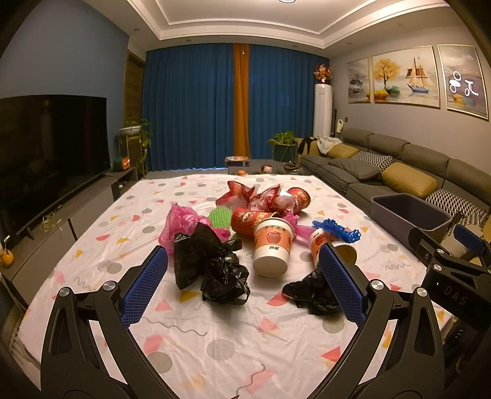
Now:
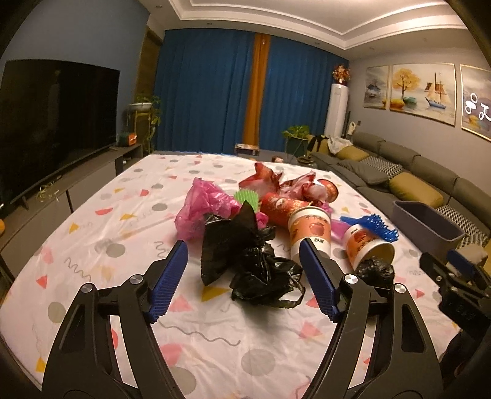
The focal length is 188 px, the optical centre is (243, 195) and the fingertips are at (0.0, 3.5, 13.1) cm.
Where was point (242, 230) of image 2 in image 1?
[204, 244]
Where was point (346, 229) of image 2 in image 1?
[311, 233]
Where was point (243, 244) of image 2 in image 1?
[209, 256]
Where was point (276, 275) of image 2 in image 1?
[230, 279]
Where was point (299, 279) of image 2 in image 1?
[245, 281]
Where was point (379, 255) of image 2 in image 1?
[344, 256]
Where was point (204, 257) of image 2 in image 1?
[177, 268]
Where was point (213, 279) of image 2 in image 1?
[186, 285]
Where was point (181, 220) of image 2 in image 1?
[163, 240]
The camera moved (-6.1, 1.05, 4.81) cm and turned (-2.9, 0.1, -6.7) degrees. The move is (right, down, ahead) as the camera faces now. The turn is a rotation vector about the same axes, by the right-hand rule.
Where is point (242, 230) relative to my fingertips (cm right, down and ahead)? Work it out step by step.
In image 1: (204, 244)
Lens distortion: small
Without the rotation = (204, 244) rotated by (2.9, -0.1, 6.7) degrees = (199, 229)
Shift in x = 199 − 242 = -43 px
Pixels from centre = 199 − 243 = -44 px
Depth = (focal length × move right − pixels from centre × move ahead) / shift = (188 × (-6.1) − (-44) × 4.81) / (-43) = (-1146.8 − (-211.64)) / (-43) = -935.16 / (-43) = 21.7 cm
Right of the camera = (x − centre x) × depth / focal length = (242 − 243) × 21.7 / 188 = -0.1 cm
Down from the camera = (y − centre y) × depth / focal length = (230 − 195) × 21.7 / 188 = 4.0 cm
From the fingertips = (right, down, depth) − fingertips = (-0.1, 4.0, 21.7) − (0.0, 3.5, 13.1) = (-0.1, 0.5, 8.6) cm
Would the fingertips close on that exact spot? no
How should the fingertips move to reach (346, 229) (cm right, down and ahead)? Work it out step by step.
In image 1: (311, 233)
Lens distortion: too large to triangulate
Depth ≈ 29.9 cm
Right of the camera ≈ 18.7 cm
Down from the camera ≈ 6.1 cm
From the fingertips = (right, down, depth) − fingertips = (18.7, 6.1, 29.9) − (0.0, 3.5, 13.1) = (18.7, 2.6, 16.8) cm
Would the fingertips close on that exact spot? no
